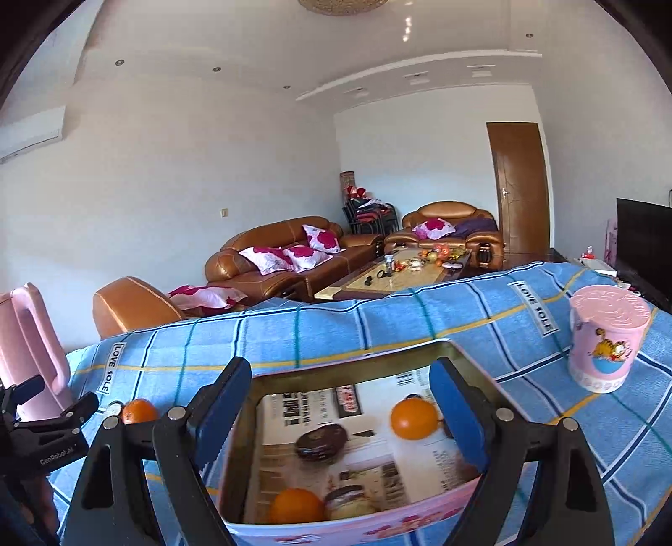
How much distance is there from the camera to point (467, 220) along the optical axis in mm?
3094

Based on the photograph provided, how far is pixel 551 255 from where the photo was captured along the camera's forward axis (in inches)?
116.26

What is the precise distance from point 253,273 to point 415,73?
11.314 feet

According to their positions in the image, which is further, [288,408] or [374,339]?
[374,339]

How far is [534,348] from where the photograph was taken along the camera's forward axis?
0.23 metres

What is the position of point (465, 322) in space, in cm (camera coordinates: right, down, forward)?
(15.0, 3.9, 27.9)

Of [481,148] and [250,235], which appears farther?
[481,148]

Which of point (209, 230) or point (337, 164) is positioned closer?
point (209, 230)

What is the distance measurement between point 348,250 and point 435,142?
236.3 cm

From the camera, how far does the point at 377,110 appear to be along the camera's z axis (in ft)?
11.91

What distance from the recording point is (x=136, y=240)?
1694mm

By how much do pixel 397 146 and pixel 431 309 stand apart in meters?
4.25

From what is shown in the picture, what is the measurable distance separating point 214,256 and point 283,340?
2.36 m

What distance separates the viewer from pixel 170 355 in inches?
11.46

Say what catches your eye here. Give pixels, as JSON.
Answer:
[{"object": "pink lidded cup", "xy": [605, 338]}, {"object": "tin box", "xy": [437, 500]}]

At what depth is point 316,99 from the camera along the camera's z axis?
10.878 ft

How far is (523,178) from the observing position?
2.95 m

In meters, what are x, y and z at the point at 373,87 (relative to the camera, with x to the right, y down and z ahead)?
(0.527, -3.105, 3.056)
